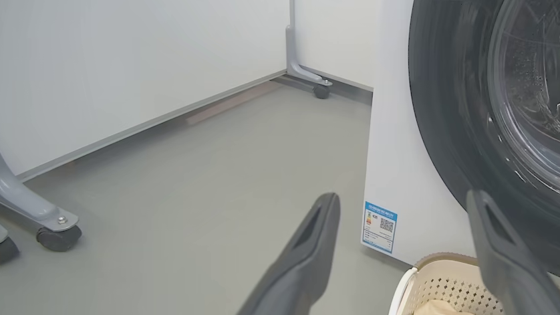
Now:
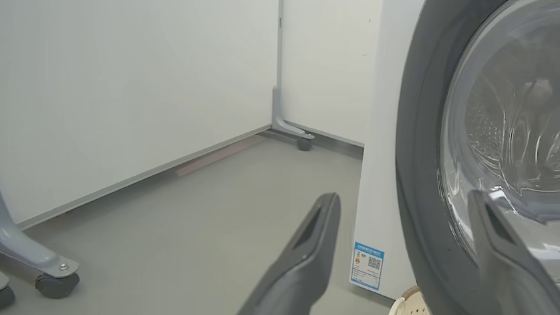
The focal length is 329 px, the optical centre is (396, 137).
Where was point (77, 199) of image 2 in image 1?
[80, 149]
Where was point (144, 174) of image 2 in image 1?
[150, 122]
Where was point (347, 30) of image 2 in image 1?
out of view
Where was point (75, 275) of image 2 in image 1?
[76, 229]
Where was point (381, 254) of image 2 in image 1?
[394, 216]
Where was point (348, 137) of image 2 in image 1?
[367, 85]
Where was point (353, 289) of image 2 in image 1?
[364, 250]
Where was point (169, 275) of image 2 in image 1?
[173, 229]
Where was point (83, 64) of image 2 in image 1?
[65, 1]
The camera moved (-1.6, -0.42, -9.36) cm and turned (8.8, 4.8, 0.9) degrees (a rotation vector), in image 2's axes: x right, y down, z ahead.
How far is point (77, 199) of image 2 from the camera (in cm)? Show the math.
In image 1: (80, 149)
Lens distortion: too large to triangulate
Depth by eye ≈ 68.2 cm
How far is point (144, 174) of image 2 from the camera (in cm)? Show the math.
In image 1: (150, 122)
Lens distortion: too large to triangulate
Depth by eye ≈ 81.1 cm
